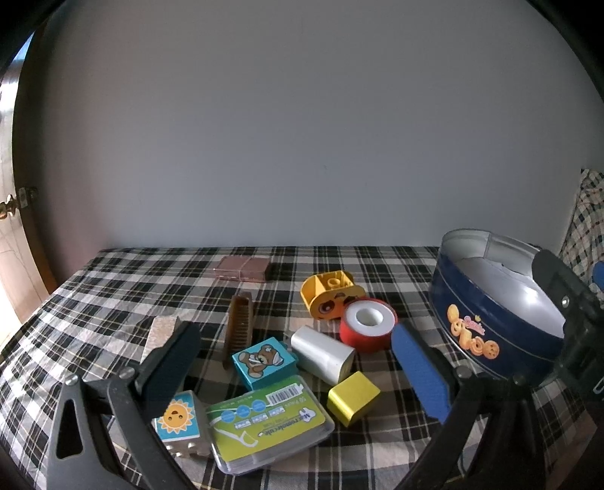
The depth at the white core at (x=368, y=327) is 0.20m.
The lime green floss pack at (x=268, y=426) and the brown bear at (x=262, y=362) differ in depth, and the closer of them is the lime green floss pack.
Looking at the brown comb at (x=239, y=327) and the white cylinder at (x=320, y=352), the one further back is the brown comb.
Looking at the navy blue tin at (x=486, y=320) and the orange sun at (x=177, y=418), the camera sits closer to the orange sun.
The camera's distance to the plain yellow cube at (x=353, y=401) comes out to 0.13m.
Measured from the camera, the spot at (x=203, y=224) is 0.39m away.
From the lens, the spot at (x=387, y=379) is about 0.17m away.
The depth of the spot at (x=100, y=268) minus the depth of the spot at (x=254, y=316) comes out to 0.10m.
